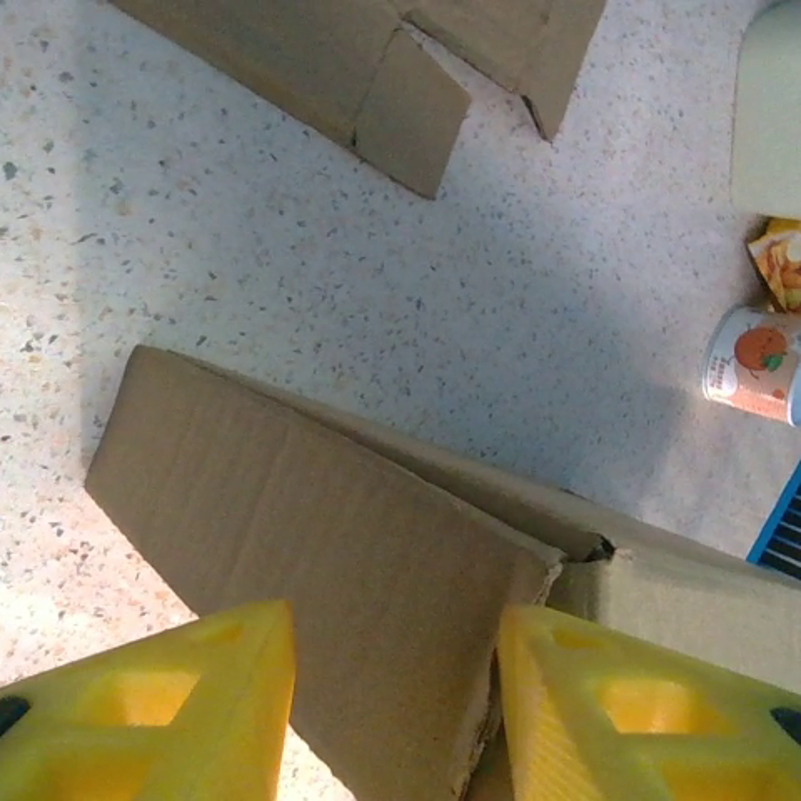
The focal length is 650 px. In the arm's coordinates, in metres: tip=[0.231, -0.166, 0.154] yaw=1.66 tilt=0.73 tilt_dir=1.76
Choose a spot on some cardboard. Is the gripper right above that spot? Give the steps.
Cardboard: at (251, 491)
Spot straight below the gripper: (77, 372)
Error right in the picture ~ 0.011 m
Error up in the picture ~ -0.006 m
Picture right, in the arm's axes = (cos(yaw), sin(yaw)) = (cos(1.66), sin(1.66)) = (-0.089, 0.996)
Picture up, in the arm's axes = (-sin(yaw), cos(yaw)) = (-0.996, -0.089)
Move = error right * picture right + error up * picture up = 0.011 * (-0.089, 0.996) + (-0.006) * (-0.996, -0.089) = (0.005, 0.011) m
New position = tip + move = (0.231, -0.166) + (0.005, 0.011) = (0.236, -0.155) m
Distance to move = sqrt(0.005**2 + 0.011**2) = 0.012 m
Lined up (within 0.02 m)? 0.012 < 0.02, so yes
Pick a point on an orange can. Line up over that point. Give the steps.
Orange can: at (771, 362)
Spot straight below the gripper: (77, 372)
Error right in the picture ~ 0.416 m
Error up in the picture ~ -0.081 m
Picture right, in the arm's axes = (cos(yaw), sin(yaw)) = (cos(1.66), sin(1.66)) = (-0.089, 0.996)
Picture up, in the arm's axes = (-sin(yaw), cos(yaw)) = (-0.996, -0.089)
Move = error right * picture right + error up * picture up = 0.416 * (-0.089, 0.996) + (-0.081) * (-0.996, -0.089) = (0.044, 0.422) m
New position = tip + move = (0.231, -0.166) + (0.044, 0.422) = (0.275, 0.256) m
Distance to move = sqrt(0.044**2 + 0.422**2) = 0.424 m
Lined up before the move (within 0.02 m)? 0.424 >= 0.02, so no
